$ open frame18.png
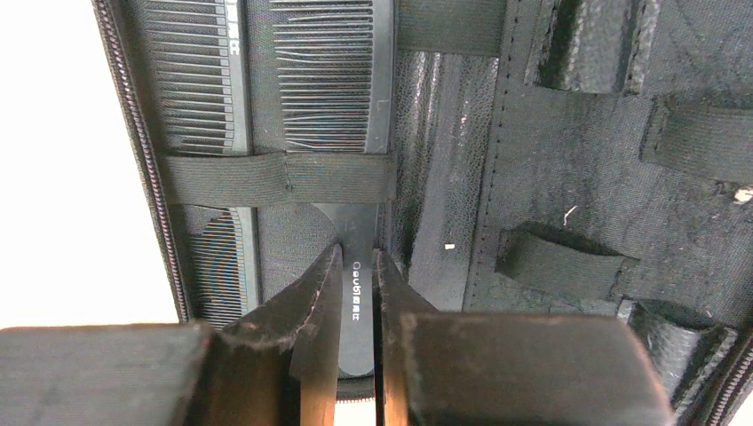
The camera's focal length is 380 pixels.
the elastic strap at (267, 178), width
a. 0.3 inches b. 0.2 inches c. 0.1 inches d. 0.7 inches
d
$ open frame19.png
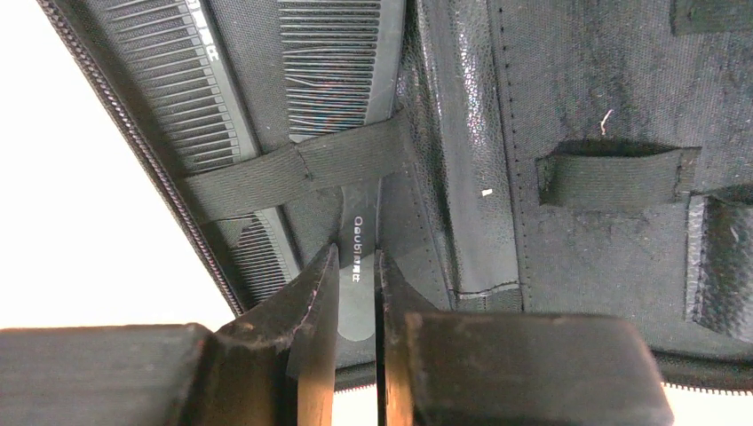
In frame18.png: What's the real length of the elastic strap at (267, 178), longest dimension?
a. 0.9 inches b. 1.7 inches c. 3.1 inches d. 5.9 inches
c
